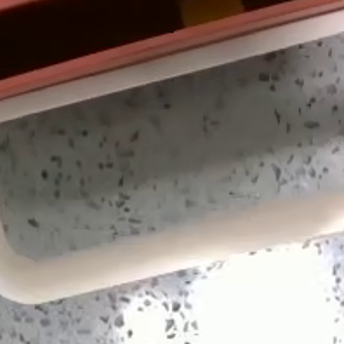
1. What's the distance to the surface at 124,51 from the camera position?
The surface at 124,51 sits about 101 millimeters away.
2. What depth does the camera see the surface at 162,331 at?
The camera is 193 millimeters from the surface at 162,331.
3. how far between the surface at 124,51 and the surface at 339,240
Best guess: 118 millimeters.
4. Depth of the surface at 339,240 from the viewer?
It's 190 millimeters away.
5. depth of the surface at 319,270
Approximately 191 millimeters.
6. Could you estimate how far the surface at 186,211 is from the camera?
Roughly 187 millimeters from the viewpoint.
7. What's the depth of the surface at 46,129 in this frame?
It's 180 millimeters away.
